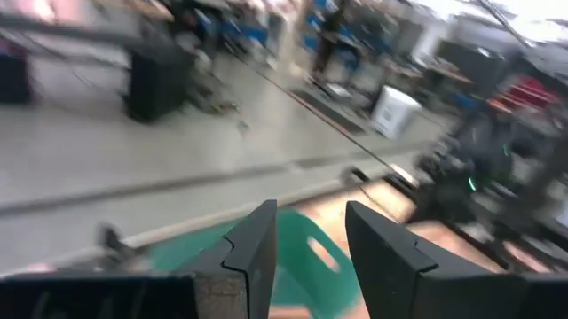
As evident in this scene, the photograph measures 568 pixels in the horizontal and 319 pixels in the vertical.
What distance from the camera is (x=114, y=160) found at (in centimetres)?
192.7

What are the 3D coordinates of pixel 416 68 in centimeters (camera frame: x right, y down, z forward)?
(234.0, -168.5, 513.8)

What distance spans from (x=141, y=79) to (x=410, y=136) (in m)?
3.908

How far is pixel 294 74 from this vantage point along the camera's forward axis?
5.329 m

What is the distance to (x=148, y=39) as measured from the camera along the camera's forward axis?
2519 millimetres

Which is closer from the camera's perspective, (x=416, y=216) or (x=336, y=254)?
(x=336, y=254)

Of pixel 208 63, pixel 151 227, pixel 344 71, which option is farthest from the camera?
pixel 344 71

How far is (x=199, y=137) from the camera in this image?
2.541m

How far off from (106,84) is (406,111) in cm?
366.8

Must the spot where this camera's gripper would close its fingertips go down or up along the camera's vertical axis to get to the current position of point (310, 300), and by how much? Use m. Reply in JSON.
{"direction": "down", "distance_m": 0.219}

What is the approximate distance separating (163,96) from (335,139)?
1996mm

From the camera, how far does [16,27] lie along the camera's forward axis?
6.567 feet

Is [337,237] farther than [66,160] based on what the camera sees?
No

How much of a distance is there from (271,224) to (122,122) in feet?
8.653

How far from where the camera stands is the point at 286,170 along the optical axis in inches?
100.10

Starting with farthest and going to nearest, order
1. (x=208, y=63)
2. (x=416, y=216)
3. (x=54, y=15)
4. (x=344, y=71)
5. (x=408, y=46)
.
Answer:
1. (x=344, y=71)
2. (x=408, y=46)
3. (x=208, y=63)
4. (x=54, y=15)
5. (x=416, y=216)

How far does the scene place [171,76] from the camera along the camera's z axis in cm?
240.3

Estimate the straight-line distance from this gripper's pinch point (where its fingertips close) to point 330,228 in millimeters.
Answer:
607

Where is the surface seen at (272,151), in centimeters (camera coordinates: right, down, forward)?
(-13.8, -9.8, 275.3)

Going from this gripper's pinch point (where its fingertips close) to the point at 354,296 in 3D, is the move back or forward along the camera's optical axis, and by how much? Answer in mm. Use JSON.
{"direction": "forward", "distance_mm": 304}

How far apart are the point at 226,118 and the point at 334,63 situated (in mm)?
3271

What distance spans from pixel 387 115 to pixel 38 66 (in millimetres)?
4077

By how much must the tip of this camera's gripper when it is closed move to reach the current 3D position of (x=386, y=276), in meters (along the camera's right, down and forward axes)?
(0.015, 0.010, -0.037)

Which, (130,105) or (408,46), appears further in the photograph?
(408,46)

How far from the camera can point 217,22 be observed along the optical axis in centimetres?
333.2

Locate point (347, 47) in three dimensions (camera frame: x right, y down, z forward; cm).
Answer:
(103.3, -195.0, 485.6)

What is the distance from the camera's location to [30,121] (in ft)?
6.467
